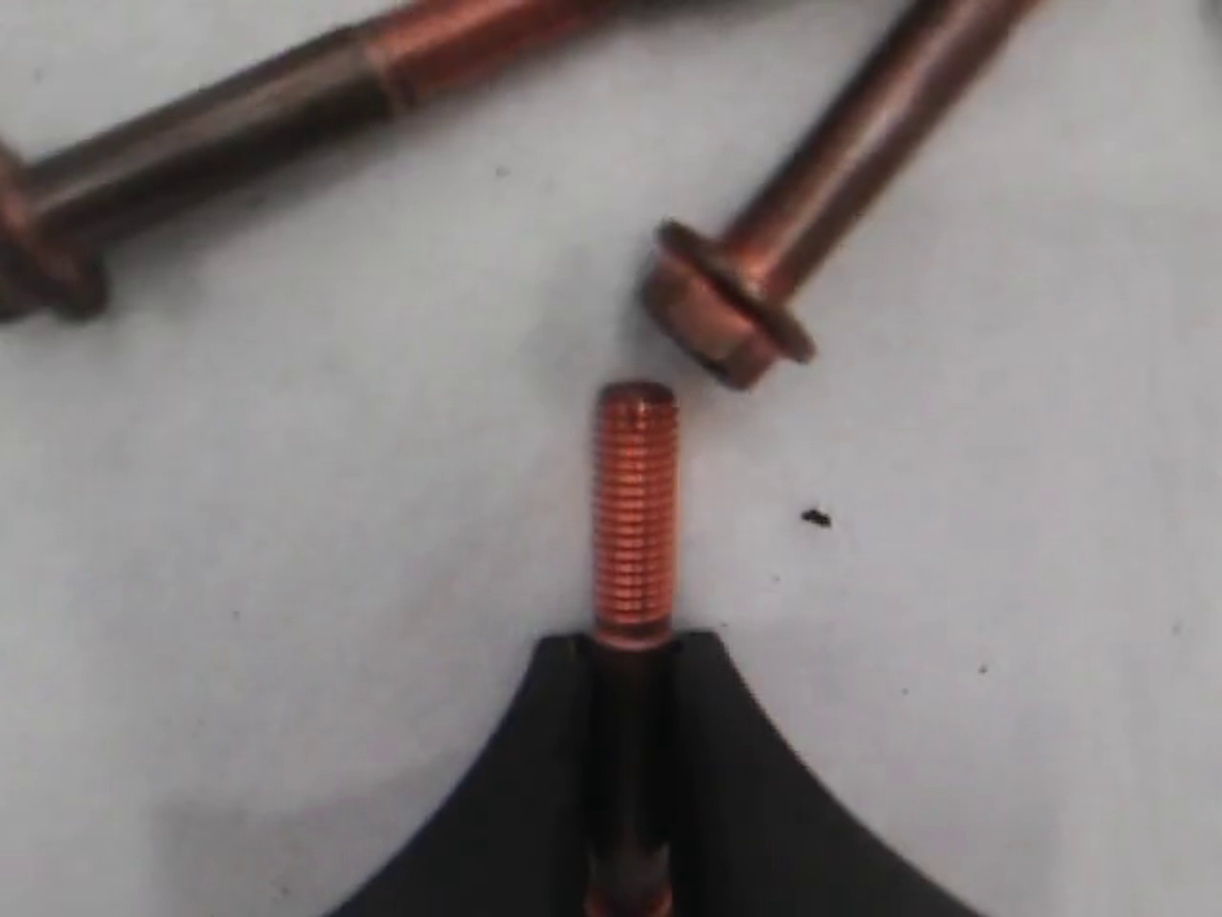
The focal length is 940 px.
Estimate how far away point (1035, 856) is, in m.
0.14
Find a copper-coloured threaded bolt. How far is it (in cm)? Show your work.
Location: (638, 411)
Edge pixels: (636, 383), (636, 648)
Span in the image = 648 - 383 = 265 px
True span ≈ 3.0 cm
Distance from the camera = focal length · true span / span in the image = 940 · 3.0 / 265 = 10.6 cm
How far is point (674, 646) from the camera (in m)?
0.11
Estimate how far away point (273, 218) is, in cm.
9.4
